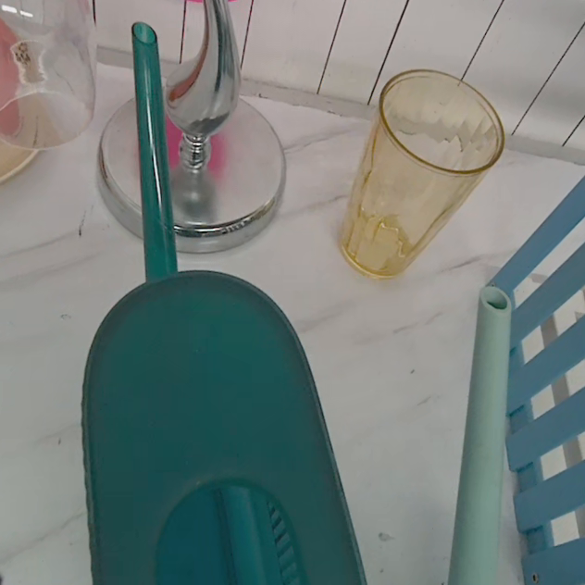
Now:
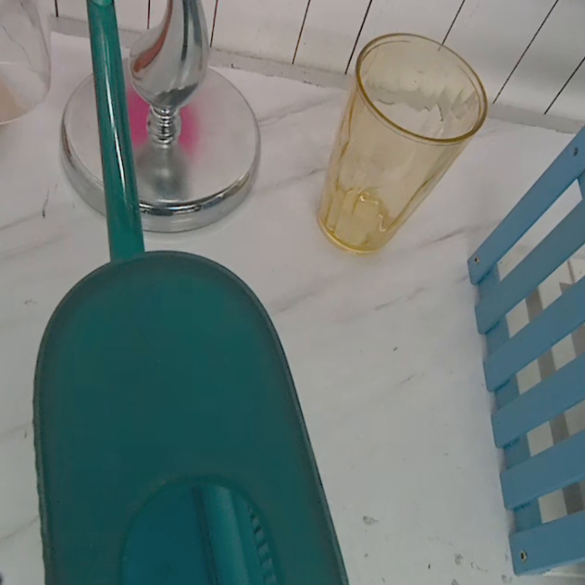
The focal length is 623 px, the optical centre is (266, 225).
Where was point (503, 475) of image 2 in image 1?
[516, 498]
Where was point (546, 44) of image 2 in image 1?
[564, 79]
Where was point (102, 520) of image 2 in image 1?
[143, 514]
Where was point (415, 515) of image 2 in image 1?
[430, 534]
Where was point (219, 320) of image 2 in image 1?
[250, 336]
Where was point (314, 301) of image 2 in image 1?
[334, 323]
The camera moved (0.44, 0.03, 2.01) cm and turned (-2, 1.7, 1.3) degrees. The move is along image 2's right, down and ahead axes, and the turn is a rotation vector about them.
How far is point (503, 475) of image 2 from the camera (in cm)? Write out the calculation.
Same point in image 1: (516, 498)
Lens distortion: small, but non-square pixels can throw off triangulation
Depth ≈ 39.6 cm
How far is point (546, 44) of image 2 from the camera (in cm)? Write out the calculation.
Same point in image 1: (564, 79)
Lens distortion: small, but non-square pixels can throw off triangulation
Depth ≈ 55.1 cm
